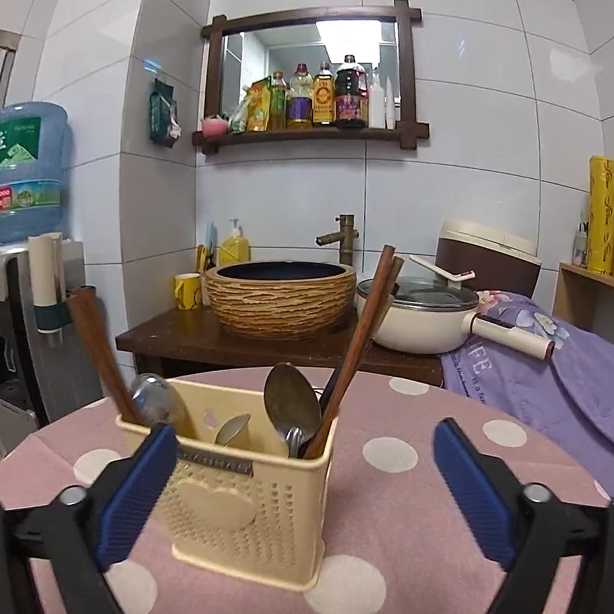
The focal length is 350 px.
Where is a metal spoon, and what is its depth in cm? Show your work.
Position in the image: (289, 399)
Endpoints: (269, 419), (315, 394)
Size in pixels = √((315 - 269)² + (419 - 394)²) = 52 px
True size ≈ 3.3 cm
Depth = focal length × true size / size in pixels = 350 × 3.3 / 52 = 22.2 cm
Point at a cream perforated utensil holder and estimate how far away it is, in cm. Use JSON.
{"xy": [239, 514], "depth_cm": 20.0}
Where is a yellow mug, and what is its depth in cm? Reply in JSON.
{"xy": [189, 297], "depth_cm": 104.5}
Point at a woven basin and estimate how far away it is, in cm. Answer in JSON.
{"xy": [261, 299], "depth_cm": 72.7}
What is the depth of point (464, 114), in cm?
87.2
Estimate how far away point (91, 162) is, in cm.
74.5
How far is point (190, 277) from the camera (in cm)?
103.8
